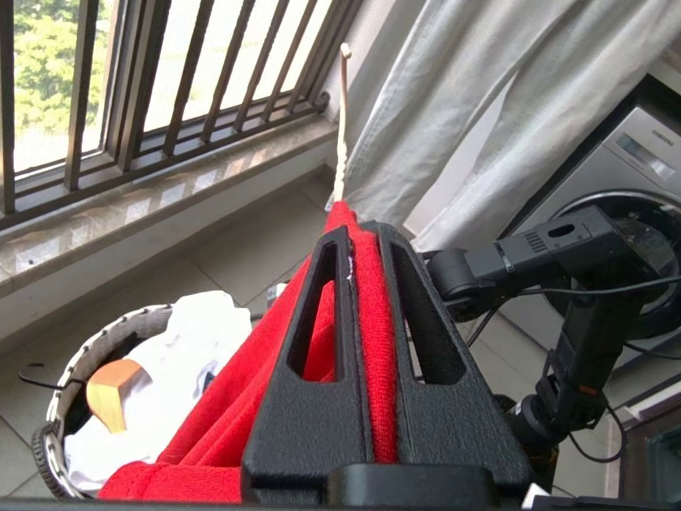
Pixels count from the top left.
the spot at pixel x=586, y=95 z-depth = 32.1 inches
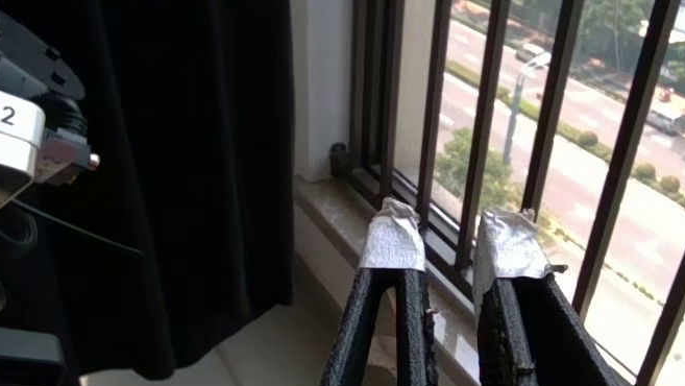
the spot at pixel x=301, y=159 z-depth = 54.1 inches
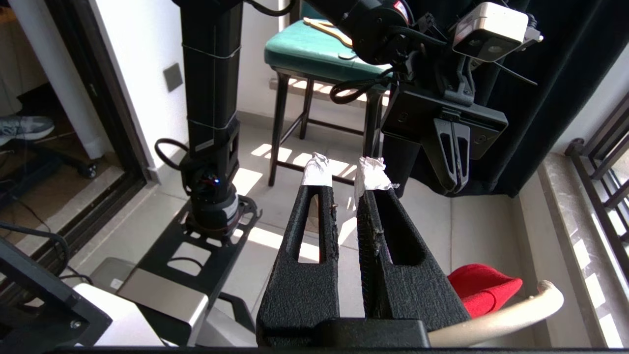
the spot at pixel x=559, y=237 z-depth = 37.0 inches
